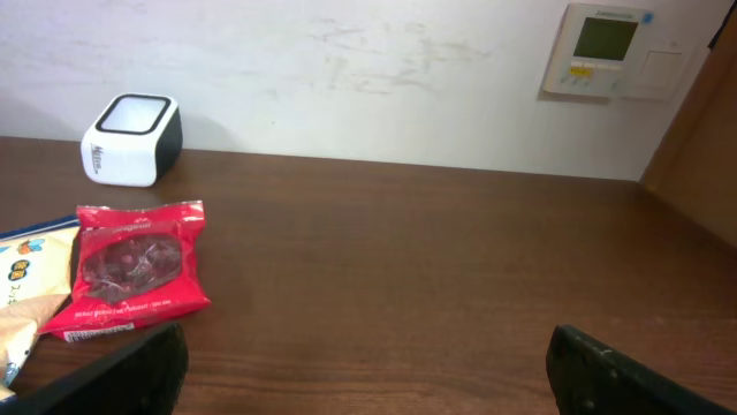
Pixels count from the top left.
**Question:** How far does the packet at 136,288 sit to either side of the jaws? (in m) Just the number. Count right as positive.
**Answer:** -0.181

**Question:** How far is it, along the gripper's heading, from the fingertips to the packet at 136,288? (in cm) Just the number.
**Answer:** 16.5

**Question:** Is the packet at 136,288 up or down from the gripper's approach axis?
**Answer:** down

